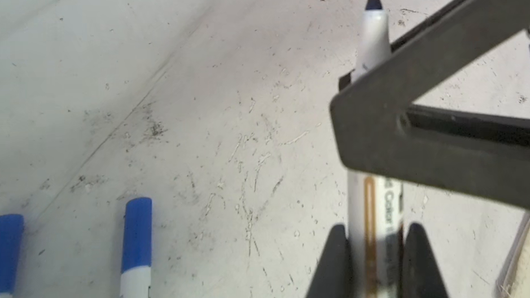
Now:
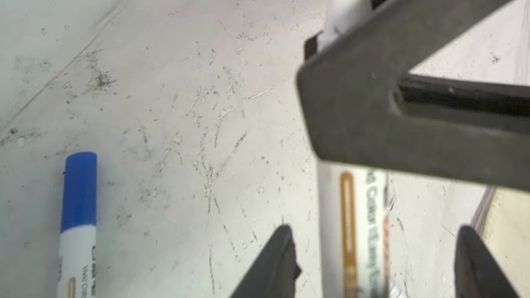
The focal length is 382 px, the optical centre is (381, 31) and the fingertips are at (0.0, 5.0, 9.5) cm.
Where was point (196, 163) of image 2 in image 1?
[238, 207]
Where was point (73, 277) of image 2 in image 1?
out of view
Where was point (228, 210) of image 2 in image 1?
[267, 253]
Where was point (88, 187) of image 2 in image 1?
[144, 230]
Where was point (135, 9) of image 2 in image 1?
[184, 63]
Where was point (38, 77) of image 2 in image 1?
[102, 128]
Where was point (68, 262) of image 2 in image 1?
out of view
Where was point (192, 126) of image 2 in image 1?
[234, 172]
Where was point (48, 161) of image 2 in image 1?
[110, 206]
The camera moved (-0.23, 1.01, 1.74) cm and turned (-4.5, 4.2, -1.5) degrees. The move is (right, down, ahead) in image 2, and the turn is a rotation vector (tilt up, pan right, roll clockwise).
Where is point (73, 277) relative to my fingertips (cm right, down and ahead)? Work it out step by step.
Same point in image 1: out of view, so can't triangulate
Estimated depth ≈ 17.1 cm
Right of the camera ≈ -13.8 cm
Down from the camera ≈ 10.4 cm
Offset = (right, down, depth) - fingertips = (-13.8, 10.4, 17.1) - (0.0, 5.0, 9.5) = (-13.8, 5.4, 7.6) cm
Is that point where the fingertips would close? no
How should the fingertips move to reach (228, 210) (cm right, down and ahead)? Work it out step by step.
Same point in image 1: (267, 253)
Lens distortion: small
With the camera's turn undone = (267, 253) rotated by (4.5, -4.2, 1.5) degrees = (236, 216)
Disparity in x = 236 - 228 = 8 px, too small to triangulate
Estimated depth ≈ 22.1 cm
Right of the camera ≈ -8.8 cm
Down from the camera ≈ 9.8 cm
Offset = (right, down, depth) - fingertips = (-8.8, 9.8, 22.1) - (0.0, 5.0, 9.5) = (-8.8, 4.8, 12.6) cm
Is that point where the fingertips would close? no
